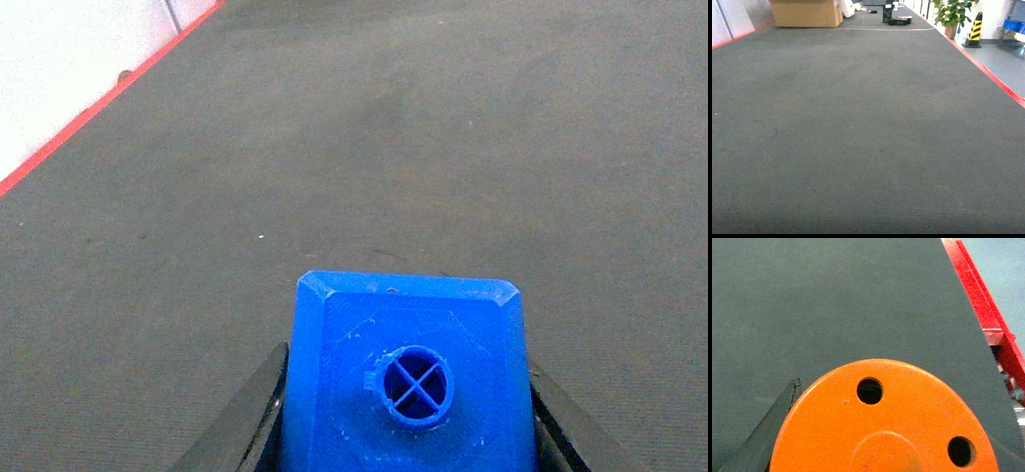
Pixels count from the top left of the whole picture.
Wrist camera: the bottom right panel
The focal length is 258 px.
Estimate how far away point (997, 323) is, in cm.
35.2
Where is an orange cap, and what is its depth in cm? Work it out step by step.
Pixel: (886, 427)
Opposite edges: (785, 418), (976, 418)
Span in pixels = 976 - 785 = 191 px
Actual span: about 4.7 cm
Distance = focal length * actual span / span in pixels = 258 * 4.7 / 191 = 6.3 cm
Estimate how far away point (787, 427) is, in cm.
6.3
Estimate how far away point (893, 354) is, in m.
0.32
